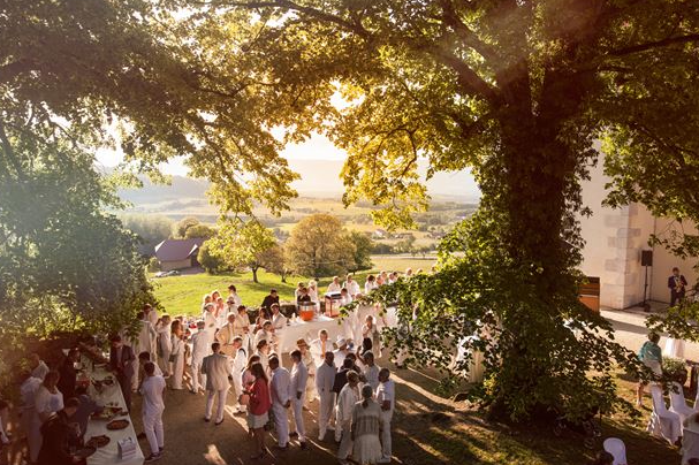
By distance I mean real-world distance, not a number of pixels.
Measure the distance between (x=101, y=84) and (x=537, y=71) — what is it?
8654 mm

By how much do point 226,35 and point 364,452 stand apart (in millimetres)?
9370

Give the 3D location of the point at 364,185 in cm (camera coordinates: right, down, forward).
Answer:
(40, -124, 1391)

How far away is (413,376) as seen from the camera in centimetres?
1408

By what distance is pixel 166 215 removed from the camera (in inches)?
2581

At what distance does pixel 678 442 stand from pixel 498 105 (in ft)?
25.1

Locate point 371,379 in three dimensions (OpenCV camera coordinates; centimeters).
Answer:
(44, 292, 1040)

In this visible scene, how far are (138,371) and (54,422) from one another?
6424 mm

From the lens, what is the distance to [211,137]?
1245 centimetres

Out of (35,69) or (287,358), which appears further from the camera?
(287,358)

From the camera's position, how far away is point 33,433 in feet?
28.2

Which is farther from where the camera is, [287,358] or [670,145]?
[287,358]

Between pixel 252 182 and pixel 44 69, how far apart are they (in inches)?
218

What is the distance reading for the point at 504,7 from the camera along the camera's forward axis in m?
9.74

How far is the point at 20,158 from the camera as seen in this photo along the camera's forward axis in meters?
9.91

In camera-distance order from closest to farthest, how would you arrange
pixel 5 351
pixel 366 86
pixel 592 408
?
1. pixel 5 351
2. pixel 592 408
3. pixel 366 86

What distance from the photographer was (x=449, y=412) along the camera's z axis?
38.9 ft

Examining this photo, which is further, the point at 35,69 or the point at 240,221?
the point at 240,221

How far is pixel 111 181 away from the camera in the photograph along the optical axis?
41.3 feet

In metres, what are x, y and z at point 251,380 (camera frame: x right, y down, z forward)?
(-1.93, 2.91, 10.29)

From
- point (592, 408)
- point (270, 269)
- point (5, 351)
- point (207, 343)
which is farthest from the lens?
point (270, 269)

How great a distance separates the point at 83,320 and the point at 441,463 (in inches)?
267

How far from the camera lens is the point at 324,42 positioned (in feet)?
37.9
